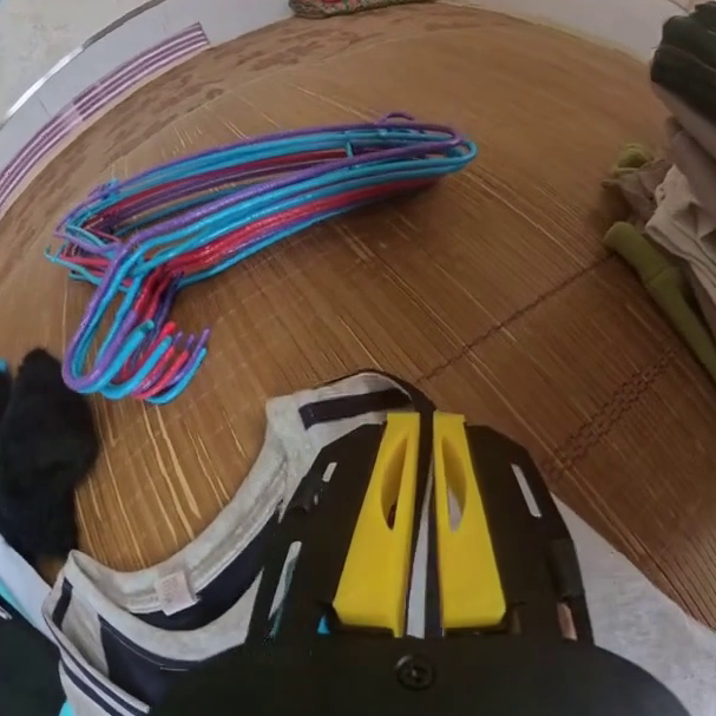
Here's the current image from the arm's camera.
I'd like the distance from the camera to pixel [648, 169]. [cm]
It's 23.8 cm away.
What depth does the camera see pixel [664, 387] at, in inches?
Its depth is about 7.3 in.
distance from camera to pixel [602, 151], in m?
0.336 m, roughly.
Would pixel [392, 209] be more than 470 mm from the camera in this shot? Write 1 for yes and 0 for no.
0
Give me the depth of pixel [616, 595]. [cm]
Pixel [616, 595] sits about 12.0 cm away.
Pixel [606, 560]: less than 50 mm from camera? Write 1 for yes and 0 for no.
0
